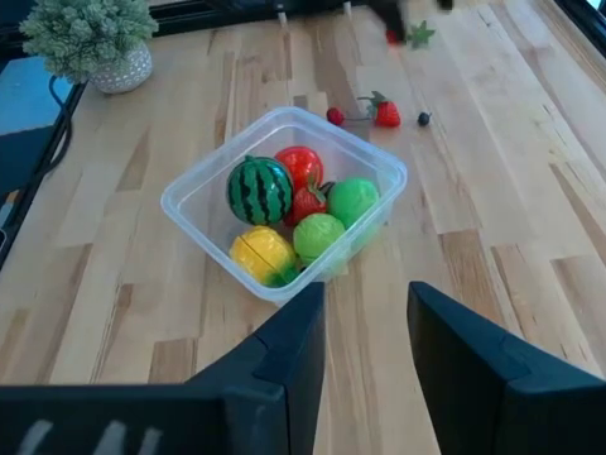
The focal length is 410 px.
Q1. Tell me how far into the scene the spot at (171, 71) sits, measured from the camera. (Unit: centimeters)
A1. Close to 66 centimeters.

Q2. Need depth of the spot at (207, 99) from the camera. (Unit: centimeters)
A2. 60 centimeters from the camera.

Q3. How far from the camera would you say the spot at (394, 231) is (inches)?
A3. Roughly 16 inches.

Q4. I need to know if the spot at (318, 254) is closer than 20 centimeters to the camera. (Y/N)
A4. N

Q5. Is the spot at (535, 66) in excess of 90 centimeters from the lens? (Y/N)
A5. N

